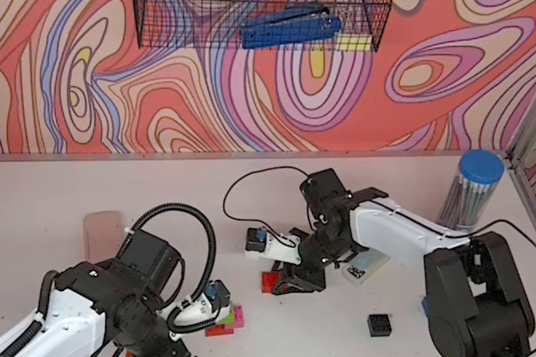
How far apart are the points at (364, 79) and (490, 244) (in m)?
0.584
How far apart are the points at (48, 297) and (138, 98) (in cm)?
67.6
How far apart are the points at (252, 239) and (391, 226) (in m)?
0.256
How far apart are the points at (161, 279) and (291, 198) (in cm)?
31.3
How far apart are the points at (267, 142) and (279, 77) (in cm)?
16.4
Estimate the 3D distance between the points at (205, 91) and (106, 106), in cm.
20.1
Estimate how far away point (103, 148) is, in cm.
125.1
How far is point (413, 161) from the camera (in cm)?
125.3
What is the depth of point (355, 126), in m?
1.215
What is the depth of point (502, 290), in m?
0.621
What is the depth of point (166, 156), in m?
1.269
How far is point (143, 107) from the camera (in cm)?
117.7
